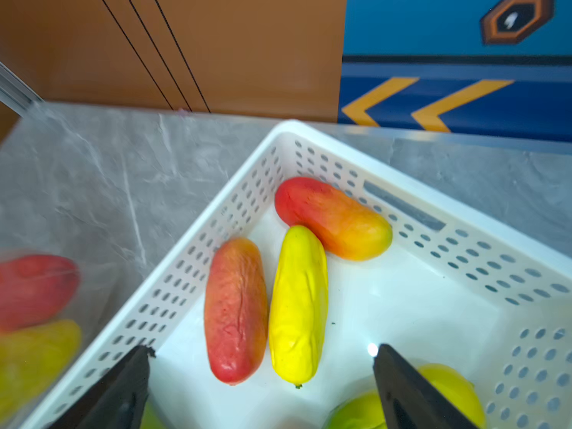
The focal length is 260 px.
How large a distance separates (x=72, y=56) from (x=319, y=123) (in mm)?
394

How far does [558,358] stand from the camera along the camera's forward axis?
174 millimetres

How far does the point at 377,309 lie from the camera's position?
250 mm

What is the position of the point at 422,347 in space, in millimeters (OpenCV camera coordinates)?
(115, 106, 234)

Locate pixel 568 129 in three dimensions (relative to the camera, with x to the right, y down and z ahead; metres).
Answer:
(0.304, -0.086, 0.308)

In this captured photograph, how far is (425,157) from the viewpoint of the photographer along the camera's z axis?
311mm

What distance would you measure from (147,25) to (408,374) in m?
0.40

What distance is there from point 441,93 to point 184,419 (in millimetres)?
406

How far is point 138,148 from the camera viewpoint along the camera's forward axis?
0.38 m

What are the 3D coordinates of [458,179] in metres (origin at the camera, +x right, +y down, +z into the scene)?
(0.183, -0.035, 0.296)

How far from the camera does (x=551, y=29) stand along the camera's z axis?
232 millimetres

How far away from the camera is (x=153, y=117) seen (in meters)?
0.40

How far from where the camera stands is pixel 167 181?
1.128 feet

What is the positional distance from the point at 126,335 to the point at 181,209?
153 millimetres

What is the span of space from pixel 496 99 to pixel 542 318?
0.21m

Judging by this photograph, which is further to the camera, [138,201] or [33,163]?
[33,163]

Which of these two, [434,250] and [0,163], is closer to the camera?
[434,250]

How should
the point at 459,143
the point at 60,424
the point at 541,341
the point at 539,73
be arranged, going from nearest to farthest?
1. the point at 60,424
2. the point at 541,341
3. the point at 539,73
4. the point at 459,143

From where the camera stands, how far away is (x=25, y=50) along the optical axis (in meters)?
0.38

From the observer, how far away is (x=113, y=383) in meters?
0.07

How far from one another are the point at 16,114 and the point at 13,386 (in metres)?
0.56

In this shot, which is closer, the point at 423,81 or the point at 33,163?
the point at 423,81

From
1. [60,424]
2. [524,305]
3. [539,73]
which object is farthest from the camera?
[539,73]
